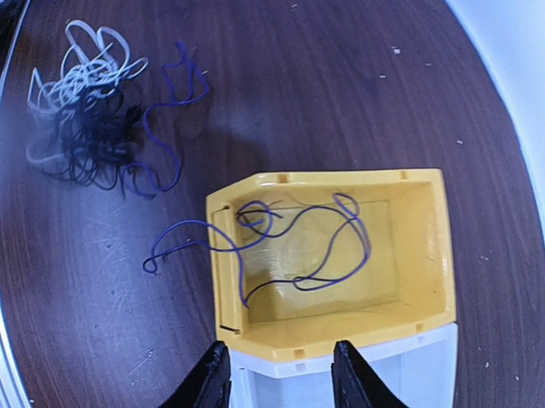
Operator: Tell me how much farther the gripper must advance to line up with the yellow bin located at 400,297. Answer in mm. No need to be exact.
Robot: Approx. 129 millimetres
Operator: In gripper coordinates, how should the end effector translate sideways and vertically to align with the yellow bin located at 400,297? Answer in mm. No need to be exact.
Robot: 116 millimetres right / 96 millimetres down
